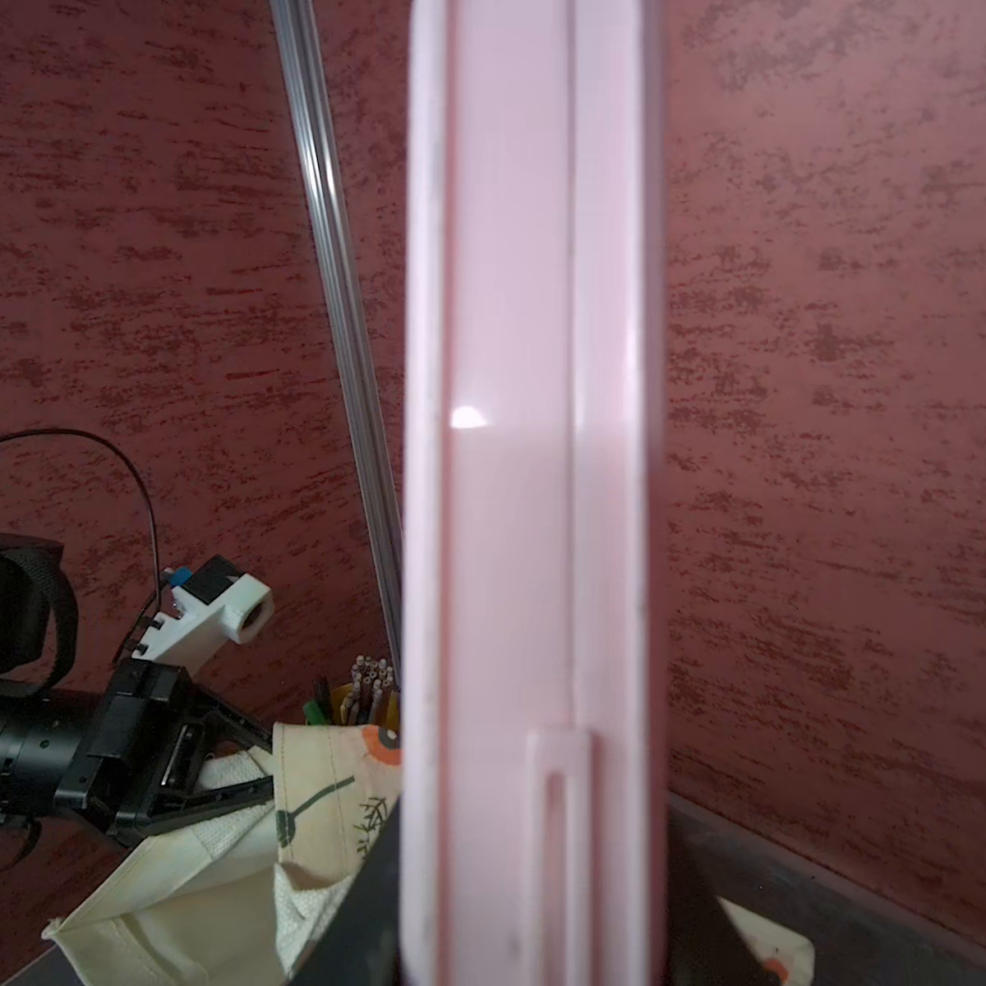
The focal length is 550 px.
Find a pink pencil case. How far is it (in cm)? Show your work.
Position in the image: (530, 426)
Endpoints: (403, 492), (658, 492)
Size in the image = 658 - 403 = 255 px
True size ≈ 2.6 cm
Depth = focal length * true size / size in the image = 550 * 2.6 / 255 = 5.6 cm
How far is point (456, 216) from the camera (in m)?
0.06
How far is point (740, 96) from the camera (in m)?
0.38
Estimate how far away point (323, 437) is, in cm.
73.4
